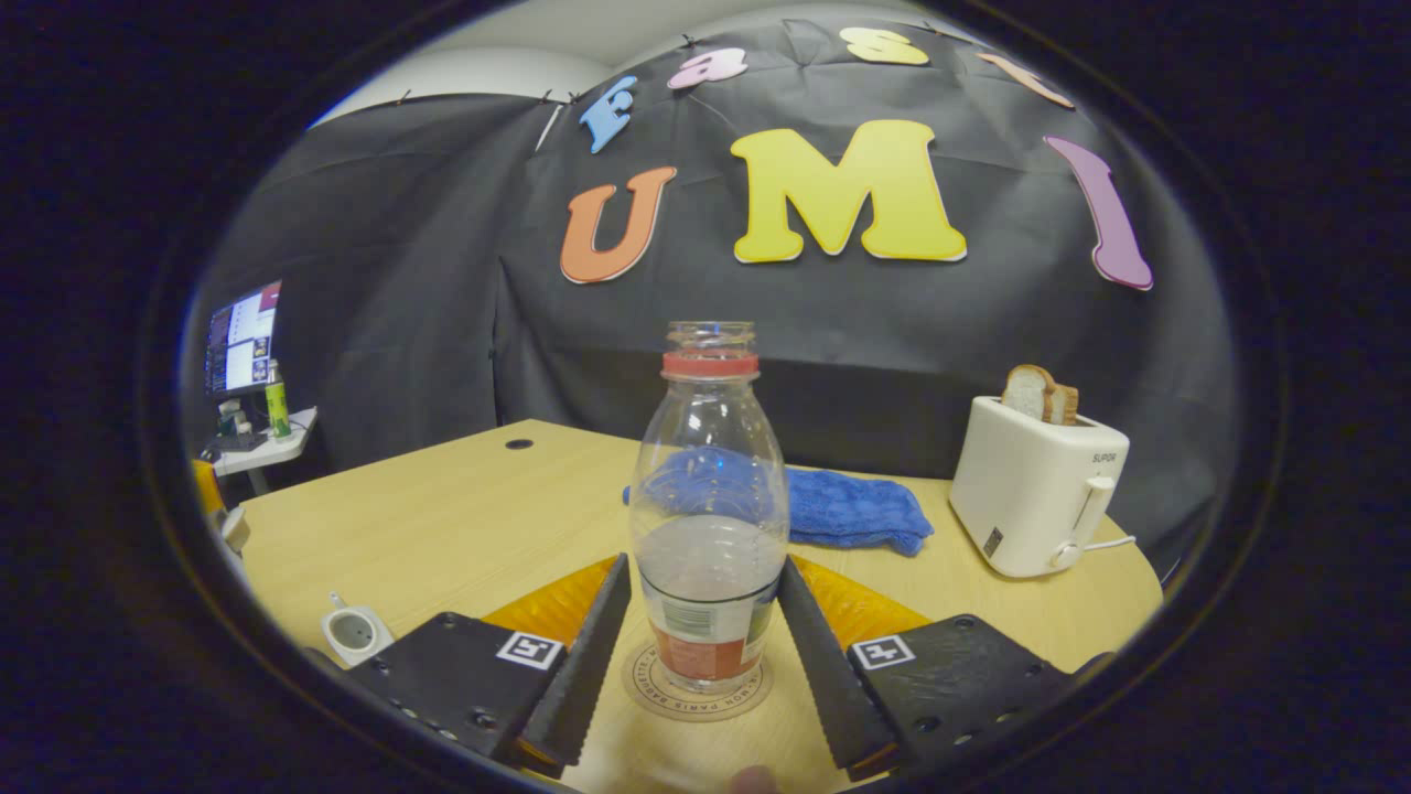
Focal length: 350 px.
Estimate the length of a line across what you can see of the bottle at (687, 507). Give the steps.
Physical size ≈ 5.4 cm
Edge pixels: (628, 507), (787, 507)
Size in pixels = 787 − 628 = 159 px
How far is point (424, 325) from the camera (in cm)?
86.5
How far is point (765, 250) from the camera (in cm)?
52.3
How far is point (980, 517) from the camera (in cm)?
27.7
